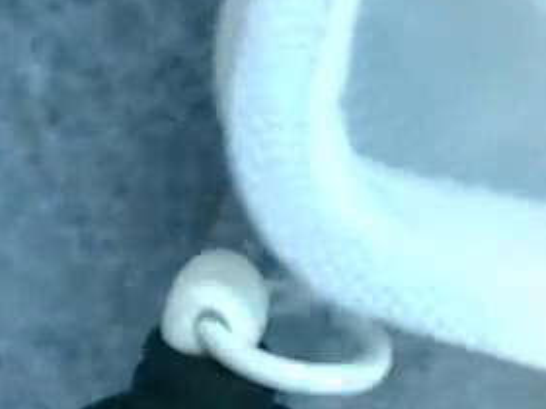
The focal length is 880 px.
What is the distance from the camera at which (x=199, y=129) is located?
11.3cm

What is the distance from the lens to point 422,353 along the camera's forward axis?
0.120m

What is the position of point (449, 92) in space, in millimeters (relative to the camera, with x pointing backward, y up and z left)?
(-115, 14, -23)

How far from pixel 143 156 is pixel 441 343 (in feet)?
0.155

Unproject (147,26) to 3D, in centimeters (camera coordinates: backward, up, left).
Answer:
(-10.9, 2.2, 1.5)

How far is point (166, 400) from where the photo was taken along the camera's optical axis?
0.333 ft

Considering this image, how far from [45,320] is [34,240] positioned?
12 mm

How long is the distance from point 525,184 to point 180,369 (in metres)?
0.052

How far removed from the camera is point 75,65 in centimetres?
11.0

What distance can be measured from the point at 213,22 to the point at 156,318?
4.1 cm

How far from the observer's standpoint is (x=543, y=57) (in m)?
0.113

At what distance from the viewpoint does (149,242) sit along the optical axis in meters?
0.117

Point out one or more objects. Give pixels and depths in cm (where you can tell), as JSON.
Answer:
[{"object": "white bead", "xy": [217, 298], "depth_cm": 9.9}, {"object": "ring", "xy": [312, 365]}]

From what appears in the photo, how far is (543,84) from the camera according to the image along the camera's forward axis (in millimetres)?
114

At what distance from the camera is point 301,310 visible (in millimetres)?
122
